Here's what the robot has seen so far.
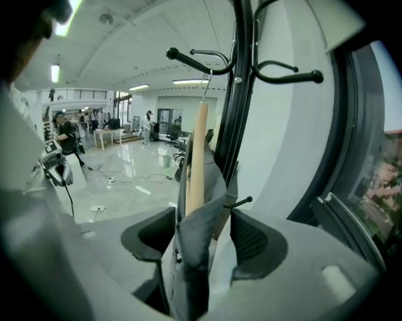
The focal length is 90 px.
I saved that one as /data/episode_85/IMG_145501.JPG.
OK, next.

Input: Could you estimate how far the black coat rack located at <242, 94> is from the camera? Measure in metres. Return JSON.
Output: {"value_m": 0.13}
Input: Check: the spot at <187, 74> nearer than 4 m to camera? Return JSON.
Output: {"value": true}
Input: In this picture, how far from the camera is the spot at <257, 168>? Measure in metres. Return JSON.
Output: {"value_m": 0.49}
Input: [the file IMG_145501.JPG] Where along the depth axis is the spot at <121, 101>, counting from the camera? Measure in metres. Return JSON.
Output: {"value_m": 4.07}
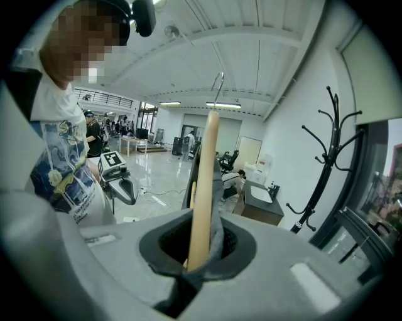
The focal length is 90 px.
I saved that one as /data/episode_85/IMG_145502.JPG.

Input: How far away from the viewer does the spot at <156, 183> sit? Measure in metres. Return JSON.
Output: {"value_m": 2.15}
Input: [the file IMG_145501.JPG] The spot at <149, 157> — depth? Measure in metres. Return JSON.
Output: {"value_m": 2.81}
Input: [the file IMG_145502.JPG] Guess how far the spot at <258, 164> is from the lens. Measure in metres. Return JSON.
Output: {"value_m": 1.97}
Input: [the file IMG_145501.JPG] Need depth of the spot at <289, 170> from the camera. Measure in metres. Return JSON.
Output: {"value_m": 0.26}
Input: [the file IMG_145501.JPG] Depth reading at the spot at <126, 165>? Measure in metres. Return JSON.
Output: {"value_m": 2.14}
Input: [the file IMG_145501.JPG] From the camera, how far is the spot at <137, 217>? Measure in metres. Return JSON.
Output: {"value_m": 0.05}
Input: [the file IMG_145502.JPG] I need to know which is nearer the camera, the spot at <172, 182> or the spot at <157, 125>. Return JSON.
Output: {"value": "spot at <172, 182>"}
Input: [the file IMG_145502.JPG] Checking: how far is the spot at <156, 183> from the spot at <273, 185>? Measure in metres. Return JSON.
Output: {"value_m": 2.38}
